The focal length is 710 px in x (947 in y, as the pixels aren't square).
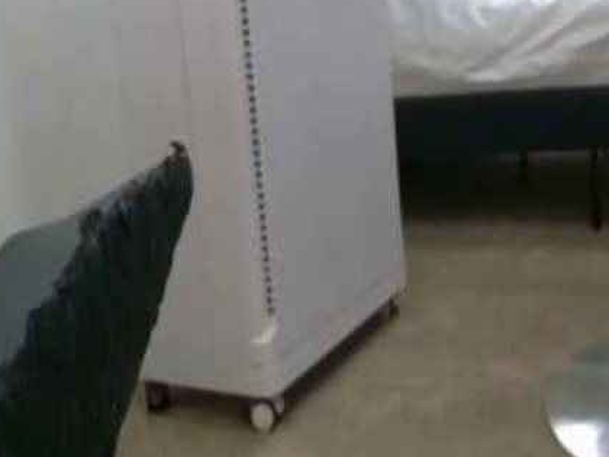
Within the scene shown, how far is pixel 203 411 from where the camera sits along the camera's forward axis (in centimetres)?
132.3

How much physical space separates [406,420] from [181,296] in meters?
0.406

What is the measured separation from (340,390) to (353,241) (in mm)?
220

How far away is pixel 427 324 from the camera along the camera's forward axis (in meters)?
1.494

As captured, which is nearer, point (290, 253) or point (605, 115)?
point (290, 253)

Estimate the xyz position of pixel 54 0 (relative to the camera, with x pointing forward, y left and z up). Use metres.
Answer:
(1.496, 0.491, 0.345)

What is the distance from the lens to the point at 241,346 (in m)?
1.192

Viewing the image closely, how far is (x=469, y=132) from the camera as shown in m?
2.067

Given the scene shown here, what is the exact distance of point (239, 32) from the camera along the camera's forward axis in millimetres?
1086

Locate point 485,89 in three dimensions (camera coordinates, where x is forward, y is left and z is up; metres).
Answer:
(2.001, -0.530, 0.307)

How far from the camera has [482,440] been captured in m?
1.070

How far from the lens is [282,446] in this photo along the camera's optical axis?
3.829 feet

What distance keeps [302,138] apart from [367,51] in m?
0.259

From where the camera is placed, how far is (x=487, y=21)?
6.381ft

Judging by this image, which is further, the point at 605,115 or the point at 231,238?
the point at 605,115

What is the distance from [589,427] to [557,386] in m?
0.132

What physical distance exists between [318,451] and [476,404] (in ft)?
0.878

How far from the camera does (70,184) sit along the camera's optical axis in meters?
1.543

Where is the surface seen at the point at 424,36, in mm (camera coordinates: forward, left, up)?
(2048, -357, 427)

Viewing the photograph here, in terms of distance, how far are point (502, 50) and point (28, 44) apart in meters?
1.194
